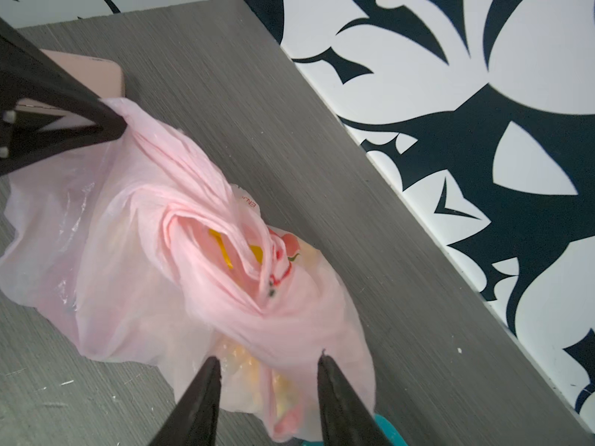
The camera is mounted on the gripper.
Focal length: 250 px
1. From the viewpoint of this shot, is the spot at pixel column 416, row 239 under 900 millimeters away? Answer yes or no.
Yes.
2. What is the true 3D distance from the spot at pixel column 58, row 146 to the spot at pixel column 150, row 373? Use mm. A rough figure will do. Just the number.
211
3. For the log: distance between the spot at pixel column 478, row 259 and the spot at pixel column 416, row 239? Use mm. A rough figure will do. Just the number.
119
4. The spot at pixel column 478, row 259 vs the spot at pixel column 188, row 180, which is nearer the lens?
spot at pixel column 188, row 180
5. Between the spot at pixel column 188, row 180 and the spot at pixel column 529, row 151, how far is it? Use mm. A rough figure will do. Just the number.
440
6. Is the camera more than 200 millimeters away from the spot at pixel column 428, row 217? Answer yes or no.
Yes.
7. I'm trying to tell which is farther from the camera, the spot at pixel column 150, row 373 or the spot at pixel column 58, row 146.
spot at pixel column 150, row 373
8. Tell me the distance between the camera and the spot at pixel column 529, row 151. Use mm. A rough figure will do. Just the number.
370
